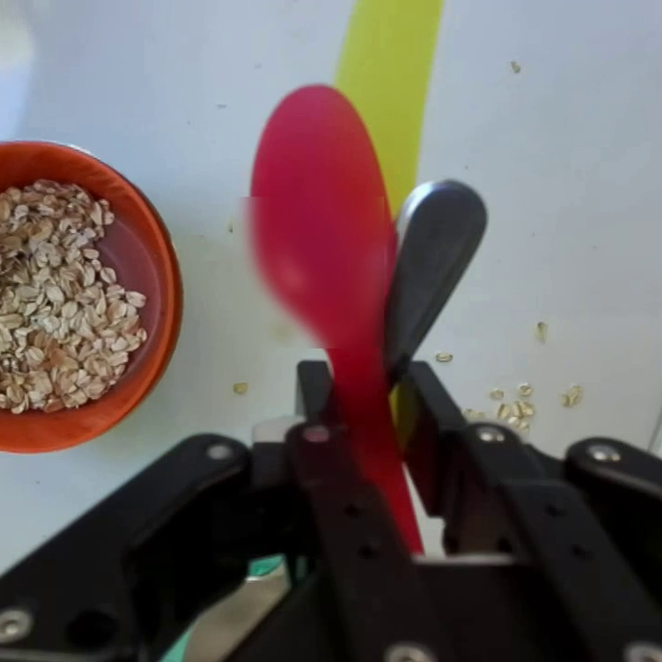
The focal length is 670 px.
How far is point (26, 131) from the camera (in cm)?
33.3
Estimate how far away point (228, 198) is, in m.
0.344
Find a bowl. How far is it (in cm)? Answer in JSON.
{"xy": [29, 294], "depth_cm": 29.5}
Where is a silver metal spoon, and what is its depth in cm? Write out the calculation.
Position in the image: (439, 248)
Edges: (385, 338), (463, 183)
Span in the image = sqrt((463 - 385)^2 + (338 - 183)^2) = 174 px
Real span ≈ 4.1 cm
Distance from the camera = focal length * real span / span in the image = 670 * 4.1 / 174 = 15.8 cm
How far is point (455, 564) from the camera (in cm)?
9.5
